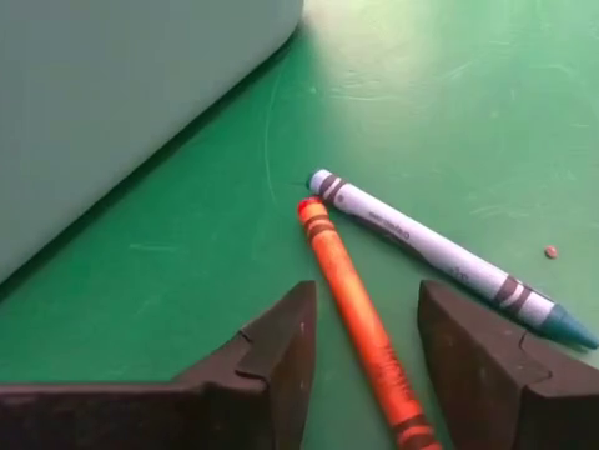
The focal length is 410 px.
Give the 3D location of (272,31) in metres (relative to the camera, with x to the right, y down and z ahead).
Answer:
(-0.011, -0.078, 0.164)

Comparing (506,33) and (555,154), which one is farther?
(506,33)

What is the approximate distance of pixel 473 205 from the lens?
0.365 ft

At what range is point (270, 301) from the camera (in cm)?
11.3

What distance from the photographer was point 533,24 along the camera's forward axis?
0.465 feet

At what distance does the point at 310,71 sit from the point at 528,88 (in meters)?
0.079

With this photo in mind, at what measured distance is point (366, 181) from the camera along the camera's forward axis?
12.5 cm

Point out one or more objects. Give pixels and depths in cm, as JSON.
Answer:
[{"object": "thin orange crayon", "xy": [361, 319], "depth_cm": 9.9}, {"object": "green worktop", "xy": [492, 113], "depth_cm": 12.6}, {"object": "light blue paper-wrapped crayon", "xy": [448, 256], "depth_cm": 10.2}]

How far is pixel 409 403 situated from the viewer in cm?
8.9

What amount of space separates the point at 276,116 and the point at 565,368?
0.120 metres

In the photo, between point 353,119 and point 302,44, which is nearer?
point 353,119

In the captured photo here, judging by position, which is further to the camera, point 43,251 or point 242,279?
point 43,251

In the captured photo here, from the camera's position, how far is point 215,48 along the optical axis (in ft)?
0.487

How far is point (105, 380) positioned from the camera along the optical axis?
0.113 m

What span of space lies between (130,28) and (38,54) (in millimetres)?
26

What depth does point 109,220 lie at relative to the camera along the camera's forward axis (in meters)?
0.144

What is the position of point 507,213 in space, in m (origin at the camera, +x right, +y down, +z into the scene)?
(0.058, -0.003, 0.108)

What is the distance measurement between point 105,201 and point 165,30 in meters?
0.062
